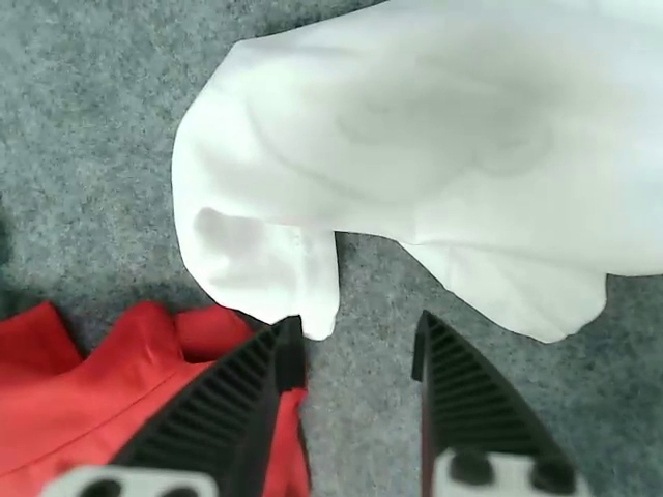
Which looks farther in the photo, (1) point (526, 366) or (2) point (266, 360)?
(1) point (526, 366)

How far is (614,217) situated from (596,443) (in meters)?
0.108

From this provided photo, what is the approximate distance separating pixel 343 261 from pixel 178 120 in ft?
0.287

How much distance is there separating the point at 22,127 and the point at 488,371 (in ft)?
0.651

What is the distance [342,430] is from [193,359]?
0.077 m

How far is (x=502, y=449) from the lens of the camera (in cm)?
8.1

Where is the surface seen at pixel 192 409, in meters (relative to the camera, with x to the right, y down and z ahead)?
(-0.026, 0.033, 0.093)

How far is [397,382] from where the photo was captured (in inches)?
8.32

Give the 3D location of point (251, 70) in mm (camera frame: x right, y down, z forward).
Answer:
(-26, -65, 176)

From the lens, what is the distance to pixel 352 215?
189 mm

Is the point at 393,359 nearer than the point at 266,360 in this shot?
No

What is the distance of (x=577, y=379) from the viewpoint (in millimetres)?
207

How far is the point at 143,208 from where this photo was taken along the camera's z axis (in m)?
0.198

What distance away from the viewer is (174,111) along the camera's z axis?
18.7 centimetres

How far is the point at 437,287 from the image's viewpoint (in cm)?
19.8

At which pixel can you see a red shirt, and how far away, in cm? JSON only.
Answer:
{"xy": [83, 384], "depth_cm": 18.8}

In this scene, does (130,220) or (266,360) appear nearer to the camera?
(266,360)

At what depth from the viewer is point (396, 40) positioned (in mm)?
170
